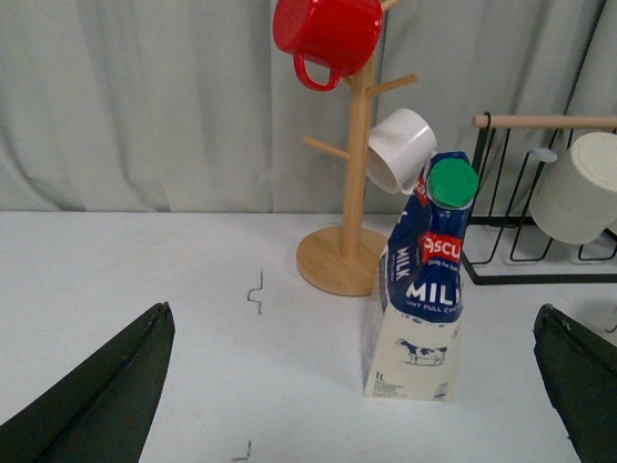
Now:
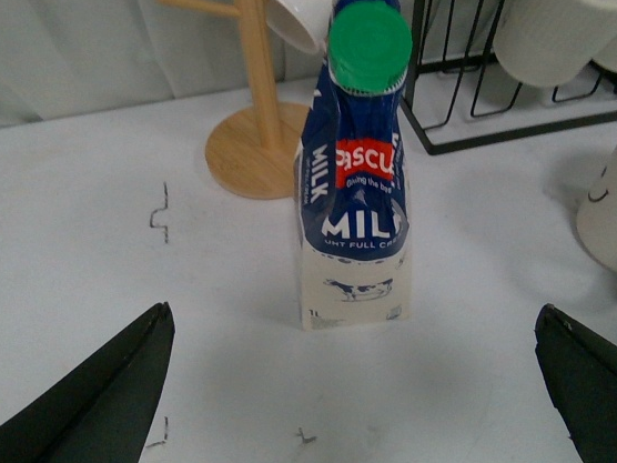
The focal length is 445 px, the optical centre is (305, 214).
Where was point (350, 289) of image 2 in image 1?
[415, 350]
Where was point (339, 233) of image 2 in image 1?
[418, 296]
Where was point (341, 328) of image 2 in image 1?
[395, 399]
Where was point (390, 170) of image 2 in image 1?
[457, 256]
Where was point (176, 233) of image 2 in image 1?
[268, 308]
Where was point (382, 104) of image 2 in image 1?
[456, 215]
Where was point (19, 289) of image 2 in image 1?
hidden
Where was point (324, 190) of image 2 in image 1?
[406, 273]
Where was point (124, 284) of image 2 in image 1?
[224, 338]
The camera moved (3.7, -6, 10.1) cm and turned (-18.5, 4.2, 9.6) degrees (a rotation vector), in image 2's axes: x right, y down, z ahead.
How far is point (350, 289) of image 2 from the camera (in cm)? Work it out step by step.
Match in image 1: (415, 350)
Lens distortion: small
Without the rotation = (415, 350) rotated by (18.5, -4.2, -9.6) degrees = (386, 186)
Parallax in y = 186 − 289 = -103 px
Pixels from centre = 186 − 214 = -28 px
Depth = (focal length × move down − pixels from centre × move ahead) / parallax = (445 × (-6) − (-28) × 10.1) / (-103) = (-2670 − (-282.8)) / (-103) = -2387.2 / (-103) = 23.2 cm
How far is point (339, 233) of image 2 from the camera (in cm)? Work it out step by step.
Match in image 1: (418, 296)
Lens distortion: small
Without the rotation = (418, 296) rotated by (18.5, -4.2, -9.6) degrees = (384, 134)
Parallax in y = 134 − 233 = -99 px
Pixels from centre = 134 − 214 = -80 px
Depth = (focal length × move down − pixels from centre × move ahead) / parallax = (445 × (-6) − (-80) × 10.1) / (-99) = (-2670 − (-808)) / (-99) = -1862 / (-99) = 18.8 cm
